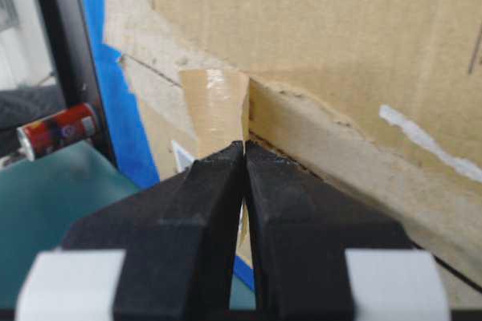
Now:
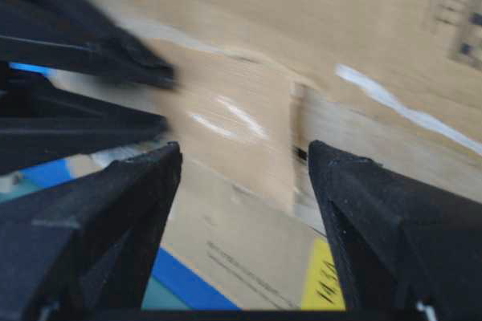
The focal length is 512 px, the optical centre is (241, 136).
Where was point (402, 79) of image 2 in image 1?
[446, 123]
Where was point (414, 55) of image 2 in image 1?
[457, 99]
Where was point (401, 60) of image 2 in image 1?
[444, 103]
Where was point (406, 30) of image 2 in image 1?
[448, 71]
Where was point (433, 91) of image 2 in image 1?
[478, 138]
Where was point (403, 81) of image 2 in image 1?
[447, 125]
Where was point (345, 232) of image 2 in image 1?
on the gripper
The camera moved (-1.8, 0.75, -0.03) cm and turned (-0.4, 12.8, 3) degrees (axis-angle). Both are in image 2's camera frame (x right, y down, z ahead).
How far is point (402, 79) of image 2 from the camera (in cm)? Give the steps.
Same point in image 1: (446, 123)
Lens distortion: small
Without the rotation = (446, 123) rotated by (0.4, -12.8, -3) degrees = (321, 113)
Parallax in x = 321 - 402 = -81 px
Pixels from centre = 321 - 241 = 80 px
Depth = (focal length × move right - pixels from centre × move ahead) / parallax = (512 × (-1.8) - 80 × (-0.03)) / (-81) = (-921.6 - (-2.4)) / (-81) = -919.2 / (-81) = 11.3 cm
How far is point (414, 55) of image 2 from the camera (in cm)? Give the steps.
Same point in image 1: (457, 99)
Lens distortion: small
Without the rotation = (457, 99) rotated by (0.4, -12.8, -3) degrees = (330, 90)
Parallax in x = 330 - 414 = -84 px
Pixels from centre = 330 - 241 = 89 px
Depth = (focal length × move right - pixels from centre × move ahead) / parallax = (512 × (-1.8) - 89 × (-0.03)) / (-84) = (-921.6 - (-2.67)) / (-84) = -918.93 / (-84) = 10.9 cm
